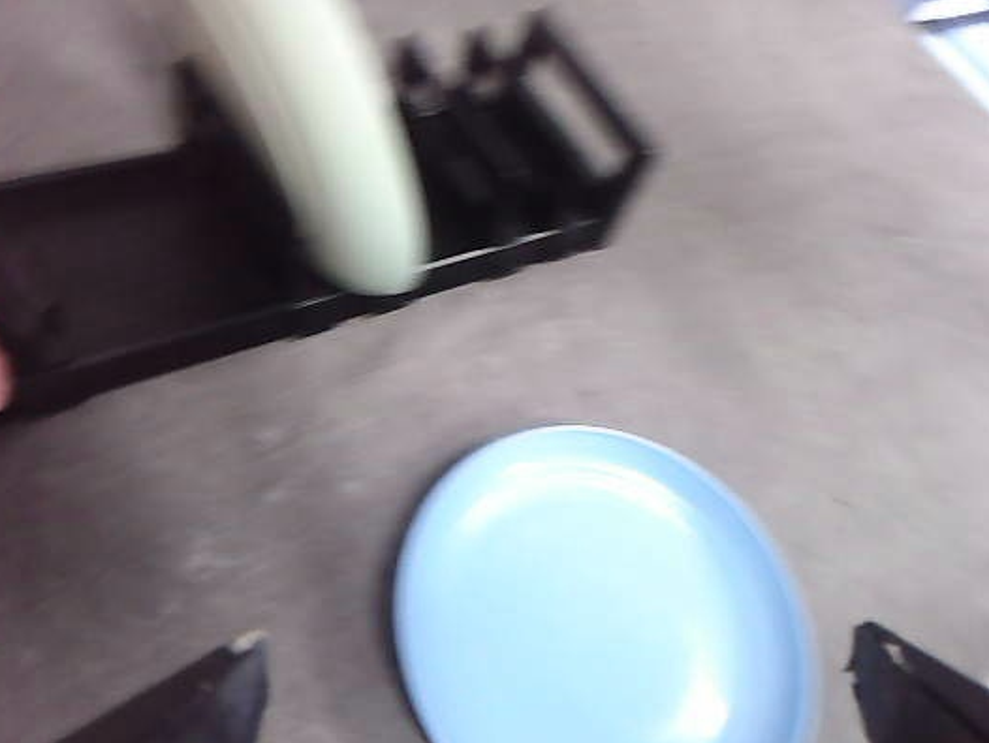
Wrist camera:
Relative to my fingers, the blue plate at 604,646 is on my right.
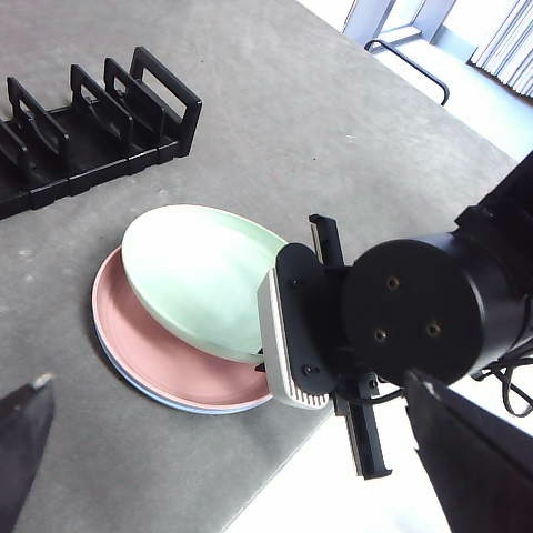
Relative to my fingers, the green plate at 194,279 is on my left.
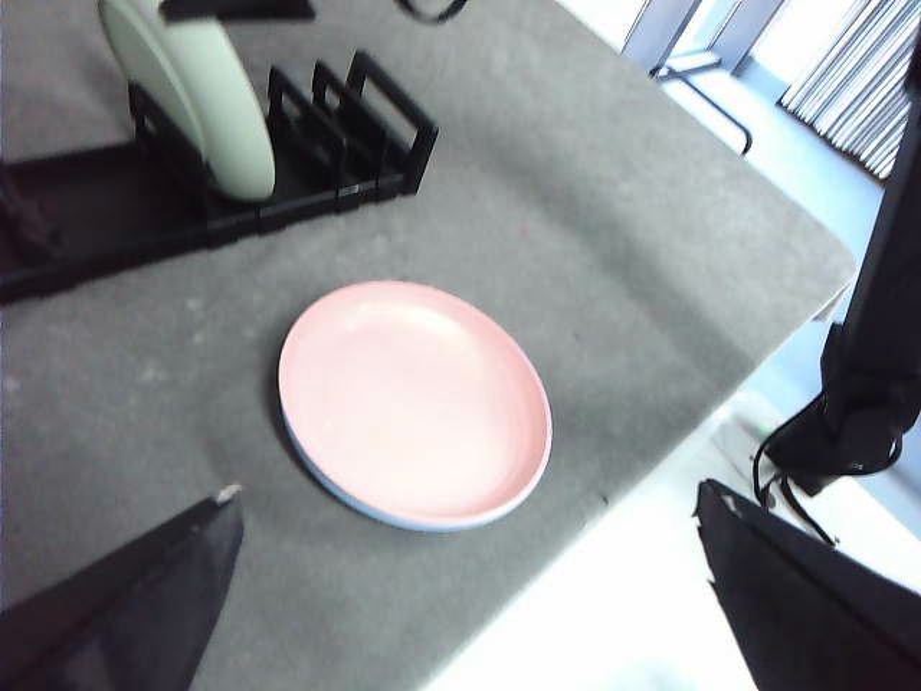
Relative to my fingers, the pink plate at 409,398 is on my left.
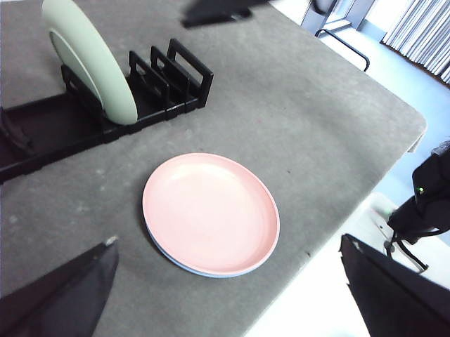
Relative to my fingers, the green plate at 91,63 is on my left.
